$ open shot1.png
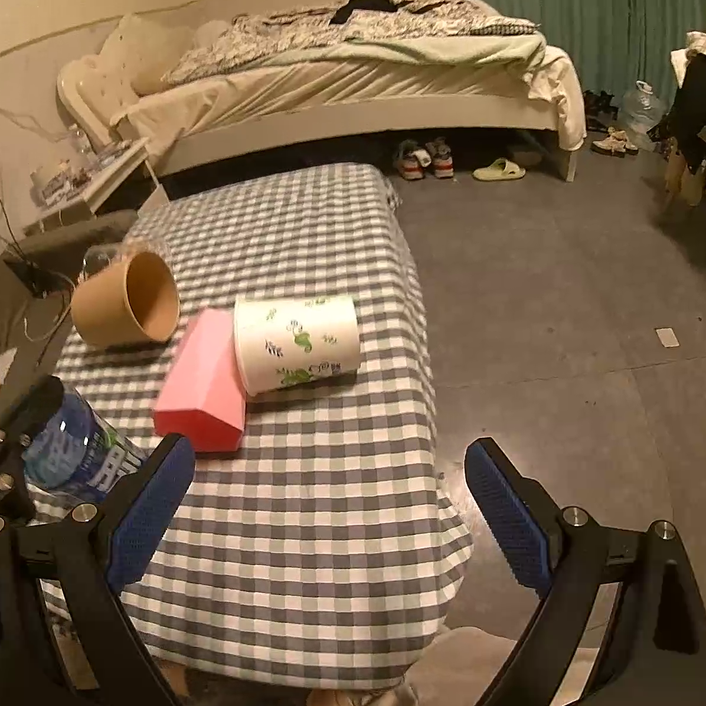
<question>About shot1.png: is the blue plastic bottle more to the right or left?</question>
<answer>Left.</answer>
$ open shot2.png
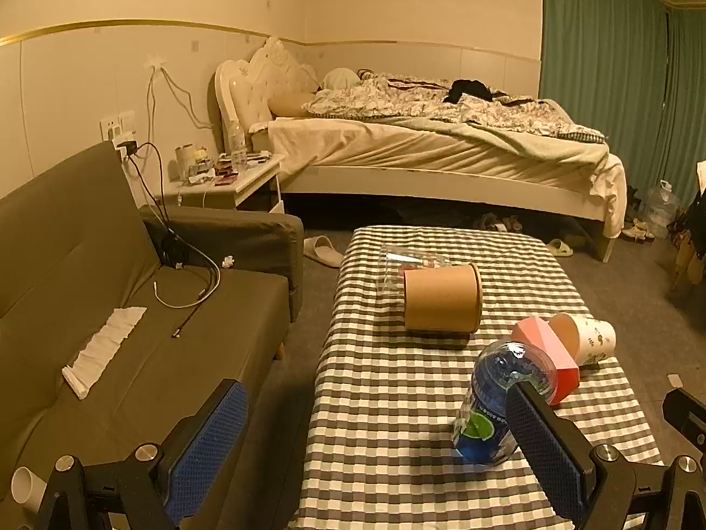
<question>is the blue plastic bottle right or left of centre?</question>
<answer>Right.</answer>
